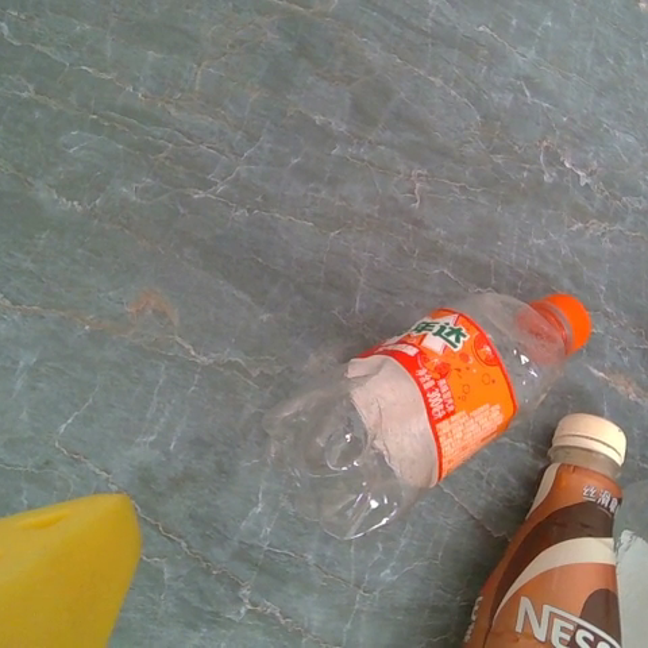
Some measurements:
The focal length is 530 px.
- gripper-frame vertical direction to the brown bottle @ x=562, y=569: Down
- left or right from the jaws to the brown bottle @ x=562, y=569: Right
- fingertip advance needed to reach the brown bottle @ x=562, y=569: 2.8 in
